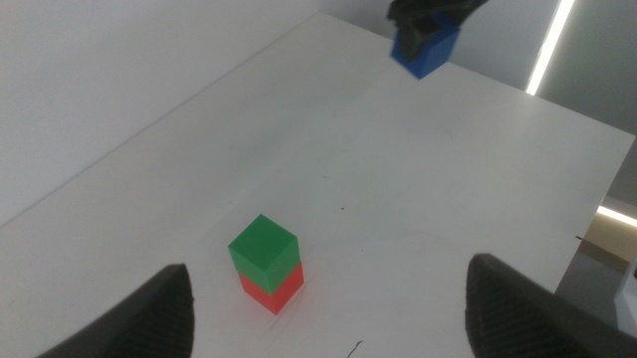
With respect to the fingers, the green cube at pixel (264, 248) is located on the left.
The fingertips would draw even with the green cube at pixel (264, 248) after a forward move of 28 centimetres.
